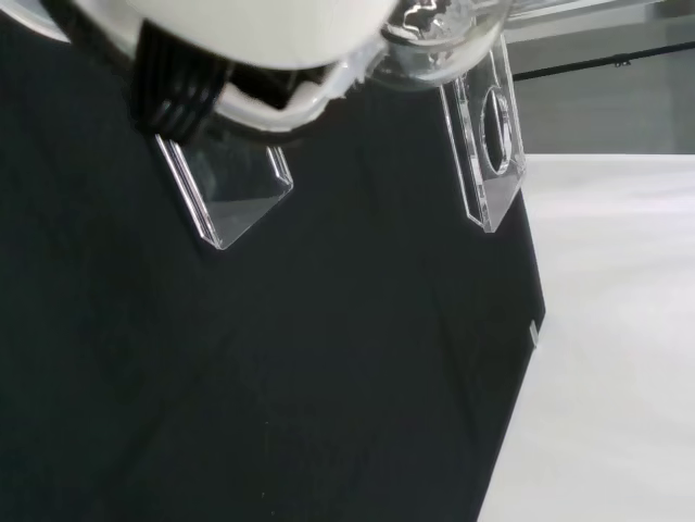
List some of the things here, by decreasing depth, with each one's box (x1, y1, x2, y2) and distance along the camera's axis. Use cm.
- clear acrylic stand: [156, 129, 293, 250]; 43.7 cm
- clear acrylic stand: [440, 37, 527, 233]; 34.0 cm

